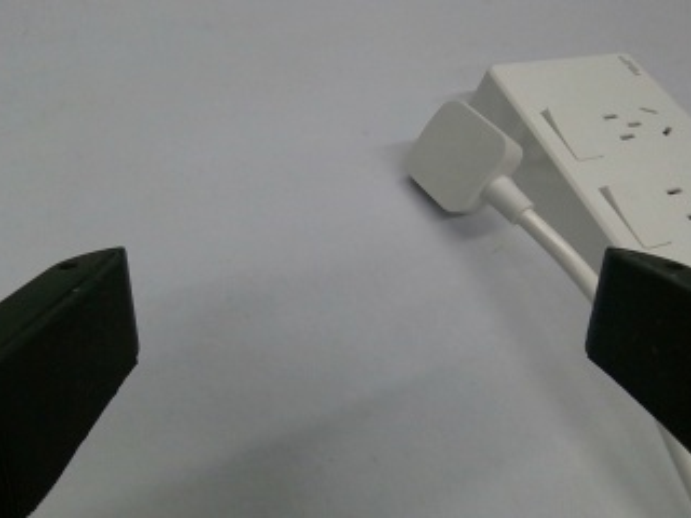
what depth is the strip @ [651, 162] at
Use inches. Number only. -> 7.9
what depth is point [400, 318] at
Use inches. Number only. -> 6.7
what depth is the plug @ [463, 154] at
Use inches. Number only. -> 7.2
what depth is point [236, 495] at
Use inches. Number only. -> 5.2
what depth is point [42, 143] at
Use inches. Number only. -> 7.2
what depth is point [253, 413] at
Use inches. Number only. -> 5.7
